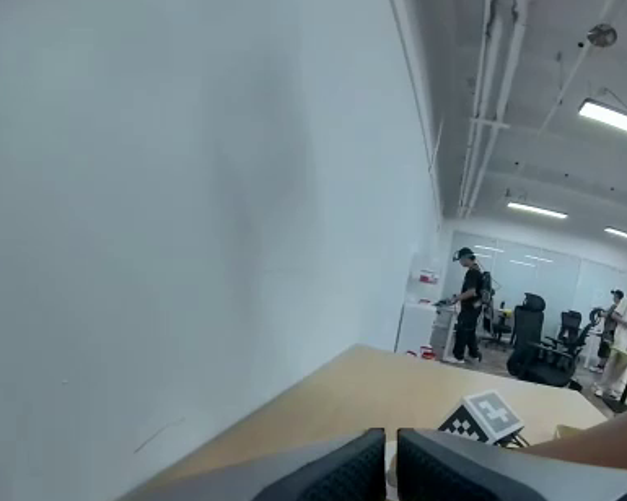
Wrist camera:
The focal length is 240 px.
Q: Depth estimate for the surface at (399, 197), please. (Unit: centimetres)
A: 130.2 centimetres, roughly.
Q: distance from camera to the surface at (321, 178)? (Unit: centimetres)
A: It's roughly 61.5 centimetres from the lens.
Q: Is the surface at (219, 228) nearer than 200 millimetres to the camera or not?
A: nope
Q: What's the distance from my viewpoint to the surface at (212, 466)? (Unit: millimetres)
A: The depth is 294 millimetres.
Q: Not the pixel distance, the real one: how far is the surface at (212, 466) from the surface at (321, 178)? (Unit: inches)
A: 24.4 inches or so.
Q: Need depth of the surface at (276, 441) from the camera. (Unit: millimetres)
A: The surface at (276, 441) sits about 364 millimetres away.
